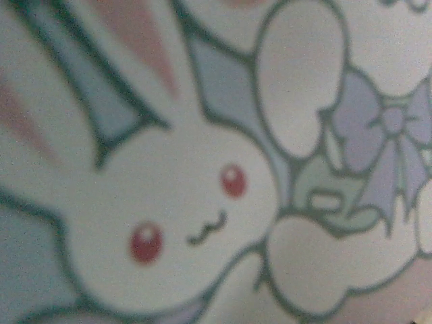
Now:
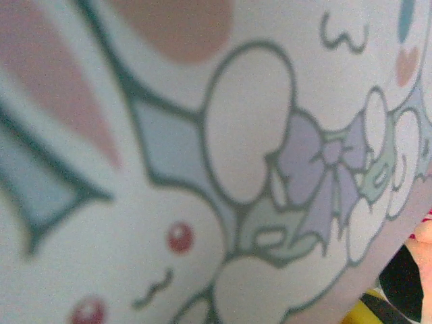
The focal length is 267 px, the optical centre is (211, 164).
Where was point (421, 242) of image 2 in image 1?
out of view
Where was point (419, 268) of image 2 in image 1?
out of view
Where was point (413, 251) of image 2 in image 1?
out of view
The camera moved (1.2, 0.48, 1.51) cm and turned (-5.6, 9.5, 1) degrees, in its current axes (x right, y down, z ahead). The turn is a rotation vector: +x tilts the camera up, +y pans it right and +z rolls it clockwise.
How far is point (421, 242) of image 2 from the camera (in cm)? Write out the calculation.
Same point in image 1: out of view, so can't triangulate
Depth by eye ≈ 32.4 cm
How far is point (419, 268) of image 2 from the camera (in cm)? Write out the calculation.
Same point in image 1: out of view, so can't triangulate
Depth by eye ≈ 30.6 cm
